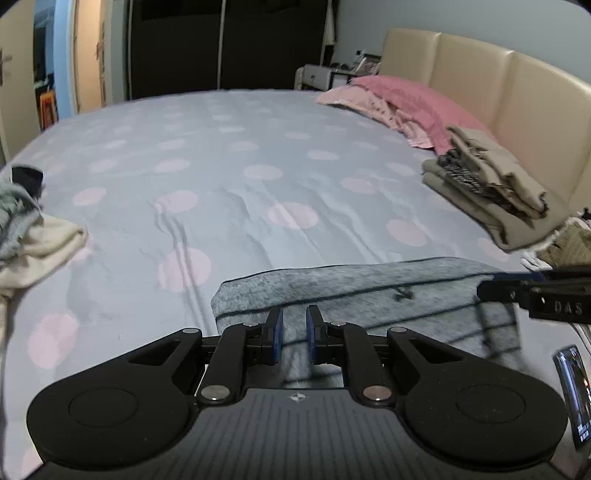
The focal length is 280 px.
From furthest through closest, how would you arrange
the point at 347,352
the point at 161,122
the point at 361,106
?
the point at 361,106 → the point at 161,122 → the point at 347,352

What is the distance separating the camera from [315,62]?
203.6 cm

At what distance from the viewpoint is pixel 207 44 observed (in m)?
1.659

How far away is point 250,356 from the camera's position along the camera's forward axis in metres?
0.094

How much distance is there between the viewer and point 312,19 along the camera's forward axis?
175.3cm

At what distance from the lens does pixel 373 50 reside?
1585 millimetres

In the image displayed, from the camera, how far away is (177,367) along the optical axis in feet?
0.222

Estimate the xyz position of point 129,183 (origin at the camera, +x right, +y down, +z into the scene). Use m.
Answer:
(-0.307, -0.113, 0.422)

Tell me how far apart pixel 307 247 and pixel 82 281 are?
285mm

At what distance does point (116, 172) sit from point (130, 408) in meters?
0.554

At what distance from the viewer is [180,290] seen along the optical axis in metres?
0.266

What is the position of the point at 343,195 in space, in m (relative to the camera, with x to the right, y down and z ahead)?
(0.078, -0.086, 0.467)

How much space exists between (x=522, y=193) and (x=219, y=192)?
0.547 m

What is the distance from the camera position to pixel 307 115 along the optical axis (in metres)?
0.900

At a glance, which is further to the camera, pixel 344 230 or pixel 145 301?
pixel 344 230

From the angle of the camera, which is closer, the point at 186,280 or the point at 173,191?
the point at 186,280

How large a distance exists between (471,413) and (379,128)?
1.012 metres
